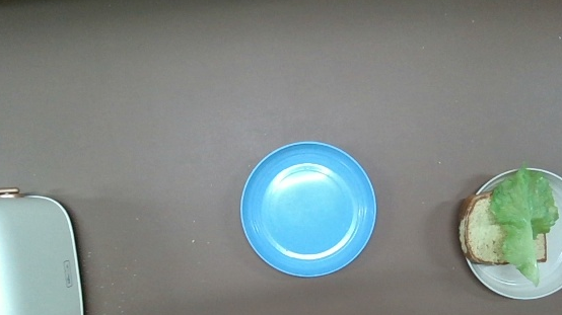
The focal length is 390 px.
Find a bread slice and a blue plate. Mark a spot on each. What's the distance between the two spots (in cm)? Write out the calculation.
Bread slice: at (482, 233), depth ≈ 56.6 cm
Blue plate: at (307, 198), depth ≈ 59.3 cm
Gap in the image plane ≈ 25.7 cm
Depth gap = 59.3 - 56.6 = 2.7 cm
Total distance = √(gap in the image plane² + depth gap²) = √(25.7² + 2.7²) = 25.8 cm
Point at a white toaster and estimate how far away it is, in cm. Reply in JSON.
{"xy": [23, 309], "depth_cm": 45.4}
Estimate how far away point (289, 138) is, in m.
0.599
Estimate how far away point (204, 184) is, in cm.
59.7
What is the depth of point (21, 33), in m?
0.585
